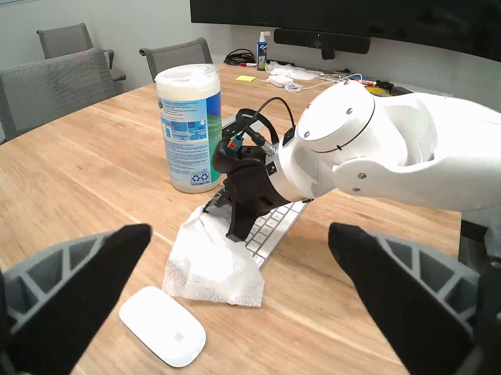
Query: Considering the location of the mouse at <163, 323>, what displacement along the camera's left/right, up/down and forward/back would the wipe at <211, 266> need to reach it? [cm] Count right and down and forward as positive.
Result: (-4.8, 4.1, -6.9)
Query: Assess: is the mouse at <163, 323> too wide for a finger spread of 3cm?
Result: Yes.
